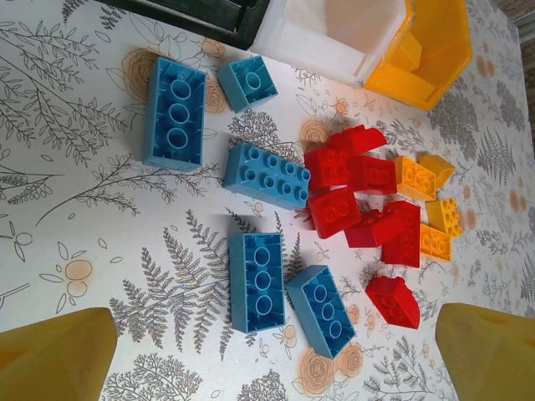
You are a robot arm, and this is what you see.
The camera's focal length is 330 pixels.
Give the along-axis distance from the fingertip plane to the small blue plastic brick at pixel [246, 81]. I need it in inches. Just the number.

7.0

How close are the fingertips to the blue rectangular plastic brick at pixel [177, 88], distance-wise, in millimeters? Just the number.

167

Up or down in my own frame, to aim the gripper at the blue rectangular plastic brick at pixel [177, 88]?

up

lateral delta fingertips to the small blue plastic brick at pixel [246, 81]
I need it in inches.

left 0.8

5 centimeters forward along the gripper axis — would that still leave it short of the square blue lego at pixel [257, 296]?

yes

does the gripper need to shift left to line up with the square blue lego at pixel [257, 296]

yes

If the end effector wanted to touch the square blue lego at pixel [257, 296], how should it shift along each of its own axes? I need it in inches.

left 0.4, then down 3.1, then forward 3.8

